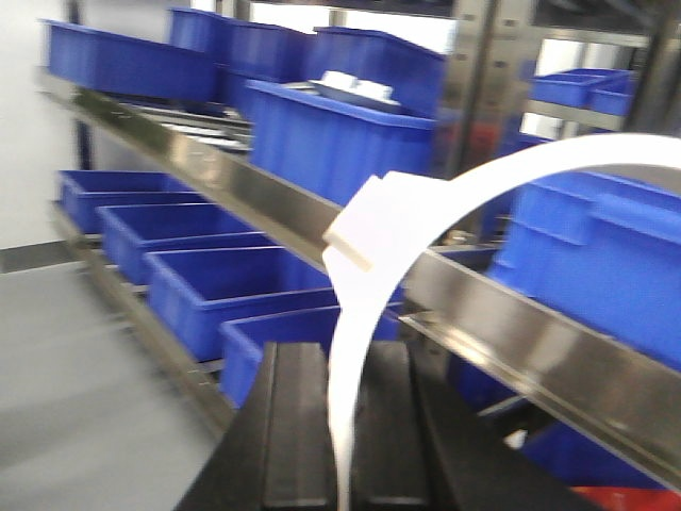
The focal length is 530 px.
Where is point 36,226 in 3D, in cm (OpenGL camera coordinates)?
(-126.5, 5.4, -222.0)

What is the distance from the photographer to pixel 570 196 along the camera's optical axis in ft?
1.790

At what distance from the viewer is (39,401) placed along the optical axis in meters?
1.614

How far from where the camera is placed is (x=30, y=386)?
1.666 meters

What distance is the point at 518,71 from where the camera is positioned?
0.725 m

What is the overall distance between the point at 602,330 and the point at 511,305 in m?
0.090

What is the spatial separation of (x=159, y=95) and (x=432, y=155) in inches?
41.04

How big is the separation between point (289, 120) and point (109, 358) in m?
1.337

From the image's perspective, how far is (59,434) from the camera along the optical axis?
150.8cm

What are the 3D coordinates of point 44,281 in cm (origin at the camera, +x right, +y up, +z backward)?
(-125.0, -18.0, -225.0)

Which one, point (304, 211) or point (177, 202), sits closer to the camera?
point (304, 211)

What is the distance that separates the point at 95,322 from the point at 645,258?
198.5cm

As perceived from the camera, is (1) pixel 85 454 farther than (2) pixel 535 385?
Yes

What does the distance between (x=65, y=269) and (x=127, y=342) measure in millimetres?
645

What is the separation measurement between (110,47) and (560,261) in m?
1.347

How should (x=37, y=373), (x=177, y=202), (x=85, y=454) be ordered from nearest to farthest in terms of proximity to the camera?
(x=85, y=454) < (x=37, y=373) < (x=177, y=202)

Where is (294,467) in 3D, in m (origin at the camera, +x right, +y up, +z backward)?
(-0.007, -0.033, -0.077)

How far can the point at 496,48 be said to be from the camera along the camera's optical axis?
28.72 inches

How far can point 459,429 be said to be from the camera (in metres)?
0.080

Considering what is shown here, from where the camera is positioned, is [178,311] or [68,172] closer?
[178,311]

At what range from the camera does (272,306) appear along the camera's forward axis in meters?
1.372

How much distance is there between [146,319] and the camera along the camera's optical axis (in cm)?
141.7

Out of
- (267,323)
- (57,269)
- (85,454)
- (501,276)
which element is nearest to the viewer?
(501,276)
